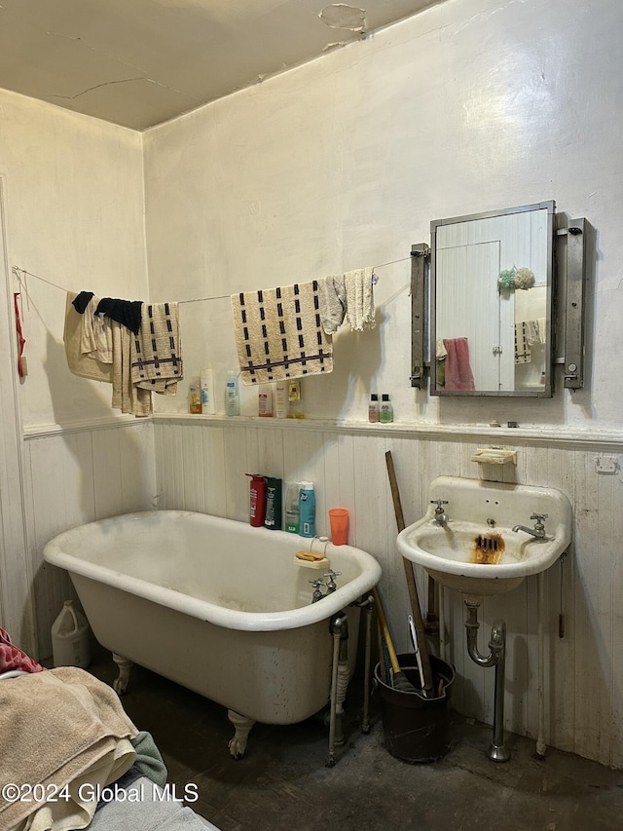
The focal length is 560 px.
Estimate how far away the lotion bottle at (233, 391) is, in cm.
274.1
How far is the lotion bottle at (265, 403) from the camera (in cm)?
259.8
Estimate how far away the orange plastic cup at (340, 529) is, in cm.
232.2
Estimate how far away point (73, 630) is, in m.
2.51
